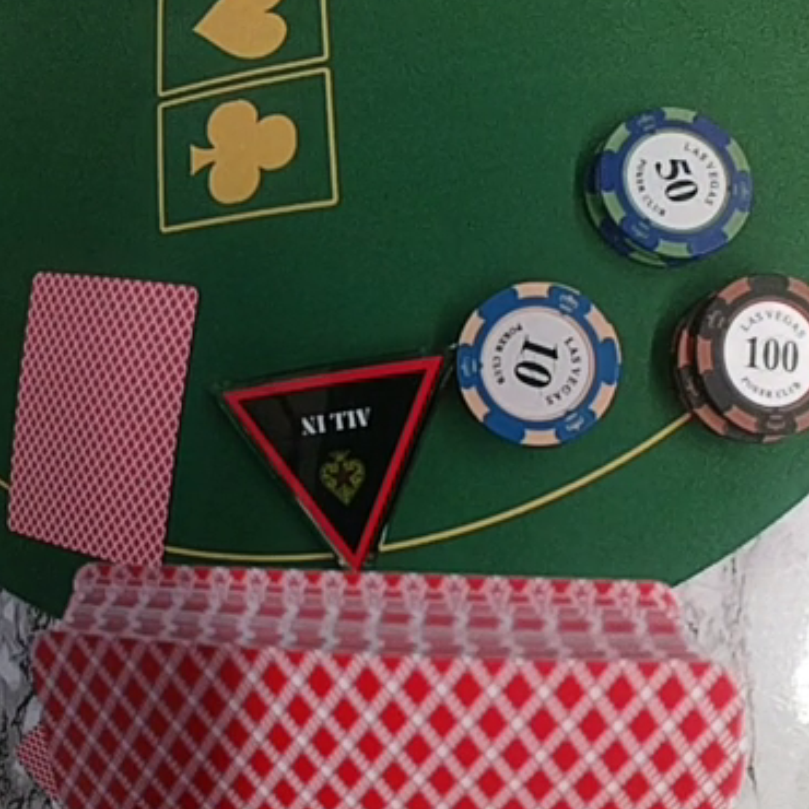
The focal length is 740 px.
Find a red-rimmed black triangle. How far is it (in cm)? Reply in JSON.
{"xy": [335, 436], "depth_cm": 19.2}
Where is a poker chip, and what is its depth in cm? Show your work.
Position in the image: (541, 350)
Edges: (458, 364), (619, 364)
Span in the image = 619 - 458 = 161 px
Actual span: about 4.0 cm
Distance = focal length * actual span / span in the image = 740 * 4.0 / 161 = 18.4 cm
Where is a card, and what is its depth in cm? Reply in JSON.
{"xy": [108, 348], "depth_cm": 21.6}
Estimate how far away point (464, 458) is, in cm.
19.4
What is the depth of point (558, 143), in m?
0.17
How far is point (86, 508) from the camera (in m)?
0.23
